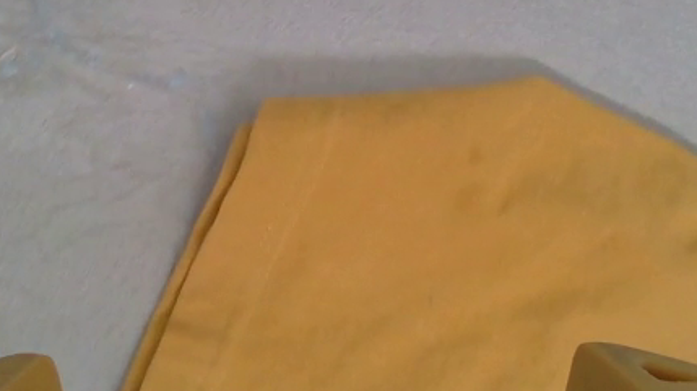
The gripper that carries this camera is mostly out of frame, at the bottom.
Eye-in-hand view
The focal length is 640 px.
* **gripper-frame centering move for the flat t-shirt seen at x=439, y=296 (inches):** 1.6 right / 2.2 down
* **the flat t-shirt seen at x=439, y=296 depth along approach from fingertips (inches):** 3.5
